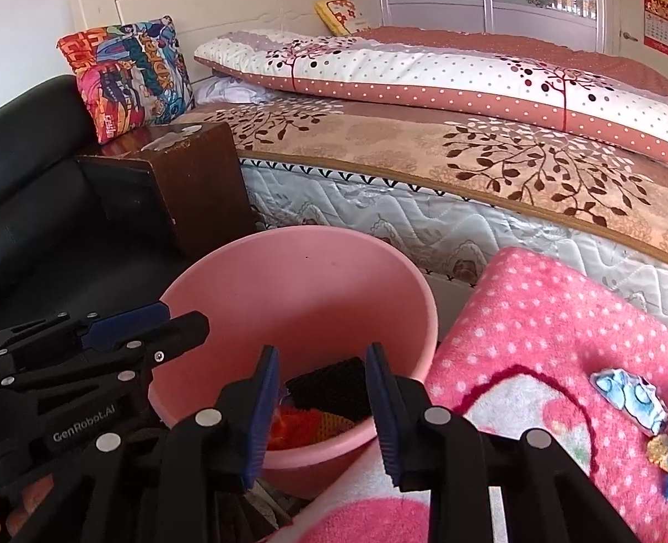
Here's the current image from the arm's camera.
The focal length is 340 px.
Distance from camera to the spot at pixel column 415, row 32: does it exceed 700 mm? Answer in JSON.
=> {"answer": true}
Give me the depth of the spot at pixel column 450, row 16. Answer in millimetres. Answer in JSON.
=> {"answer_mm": 1930}
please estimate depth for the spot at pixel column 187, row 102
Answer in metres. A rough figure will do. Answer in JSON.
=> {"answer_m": 0.91}
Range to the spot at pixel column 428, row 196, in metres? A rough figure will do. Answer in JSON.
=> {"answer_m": 0.51}
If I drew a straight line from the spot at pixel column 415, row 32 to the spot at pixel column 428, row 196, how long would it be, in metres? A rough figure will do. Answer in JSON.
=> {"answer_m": 1.35}
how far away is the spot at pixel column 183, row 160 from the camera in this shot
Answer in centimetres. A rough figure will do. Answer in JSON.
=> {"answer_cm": 51}
